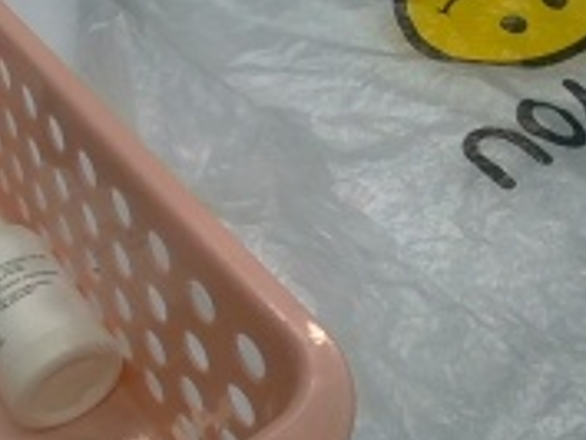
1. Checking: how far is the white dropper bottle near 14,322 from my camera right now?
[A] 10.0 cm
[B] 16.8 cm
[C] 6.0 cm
B
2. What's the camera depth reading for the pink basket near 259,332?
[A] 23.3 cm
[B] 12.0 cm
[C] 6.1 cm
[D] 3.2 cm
B
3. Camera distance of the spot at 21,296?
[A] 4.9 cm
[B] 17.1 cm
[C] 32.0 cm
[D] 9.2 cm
B
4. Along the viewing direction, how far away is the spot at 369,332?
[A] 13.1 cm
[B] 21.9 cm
B
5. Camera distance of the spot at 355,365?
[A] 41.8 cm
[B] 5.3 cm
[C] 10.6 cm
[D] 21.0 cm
D
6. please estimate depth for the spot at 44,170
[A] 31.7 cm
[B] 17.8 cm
B
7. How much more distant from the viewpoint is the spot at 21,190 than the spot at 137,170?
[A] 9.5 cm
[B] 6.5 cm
B
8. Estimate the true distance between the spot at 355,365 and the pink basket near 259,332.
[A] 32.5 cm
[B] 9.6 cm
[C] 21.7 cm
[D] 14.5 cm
B
